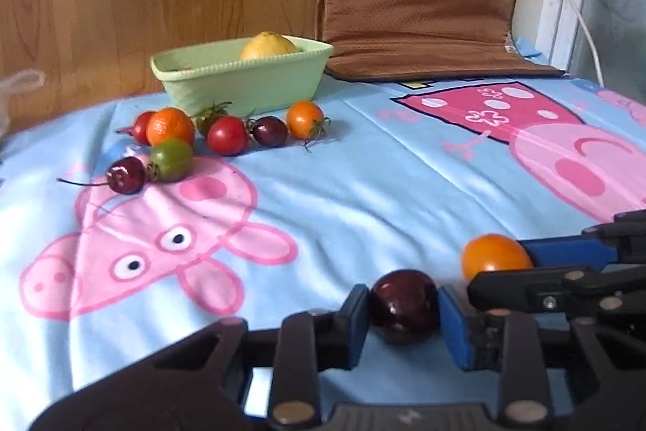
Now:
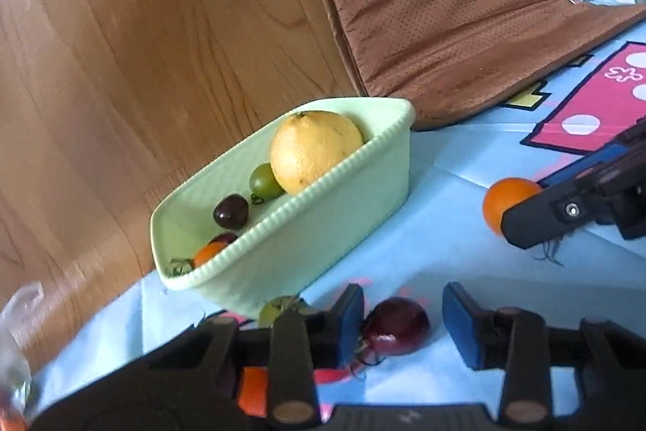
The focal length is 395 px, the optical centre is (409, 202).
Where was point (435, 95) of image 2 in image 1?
[361, 64]
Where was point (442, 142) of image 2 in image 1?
[346, 85]
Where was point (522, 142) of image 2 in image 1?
[392, 99]
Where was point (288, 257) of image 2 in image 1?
[230, 92]
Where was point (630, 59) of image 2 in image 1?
[505, 89]
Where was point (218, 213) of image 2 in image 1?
hidden
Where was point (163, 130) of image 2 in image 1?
[180, 13]
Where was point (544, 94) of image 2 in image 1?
[428, 85]
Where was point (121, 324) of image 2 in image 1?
[95, 116]
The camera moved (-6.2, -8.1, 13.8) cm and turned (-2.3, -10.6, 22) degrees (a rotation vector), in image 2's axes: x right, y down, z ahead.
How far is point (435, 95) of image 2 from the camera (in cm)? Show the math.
In image 1: (361, 64)
Lens distortion: too large to triangulate
Depth by eye ≈ 35.1 cm
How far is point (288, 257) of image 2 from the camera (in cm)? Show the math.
In image 1: (230, 92)
Lens distortion: too large to triangulate
Depth by eye ≈ 18.9 cm
